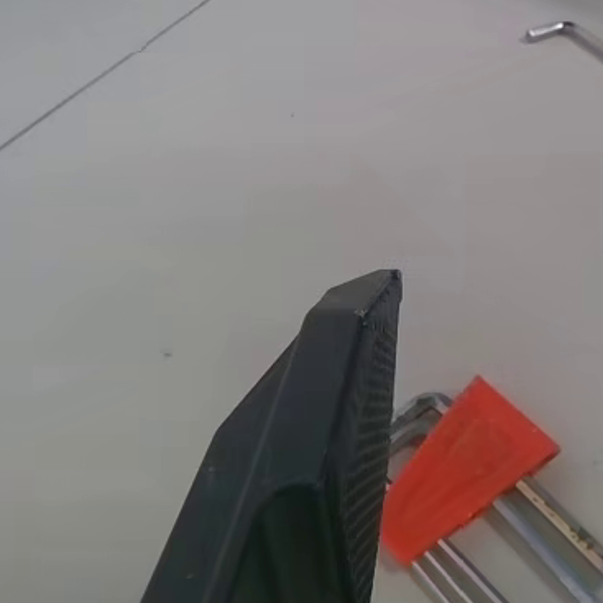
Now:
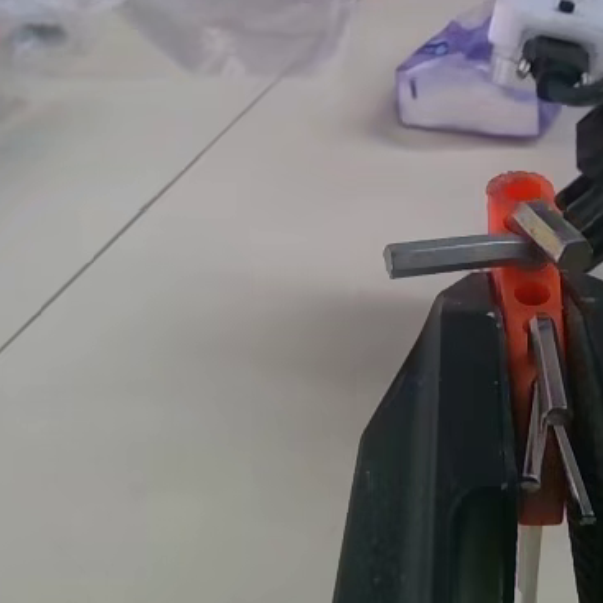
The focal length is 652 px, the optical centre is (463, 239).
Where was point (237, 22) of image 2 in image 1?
out of view
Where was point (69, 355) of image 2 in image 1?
[243, 23]
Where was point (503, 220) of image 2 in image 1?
moved
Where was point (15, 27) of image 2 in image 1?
out of view
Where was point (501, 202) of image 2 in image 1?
moved
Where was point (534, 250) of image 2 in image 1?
on the gripper
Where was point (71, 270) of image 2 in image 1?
out of view
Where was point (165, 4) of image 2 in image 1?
out of view
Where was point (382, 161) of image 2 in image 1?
out of view
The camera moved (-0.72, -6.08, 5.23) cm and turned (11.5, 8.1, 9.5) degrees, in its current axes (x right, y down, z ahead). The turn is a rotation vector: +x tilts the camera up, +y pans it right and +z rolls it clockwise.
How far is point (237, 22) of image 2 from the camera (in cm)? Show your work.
Same point in image 1: out of view, so can't triangulate
Depth ≈ 49.2 cm
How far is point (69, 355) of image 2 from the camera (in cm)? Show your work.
Same point in image 1: (243, 23)
Lens distortion: too large to triangulate
Depth ≈ 23.3 cm
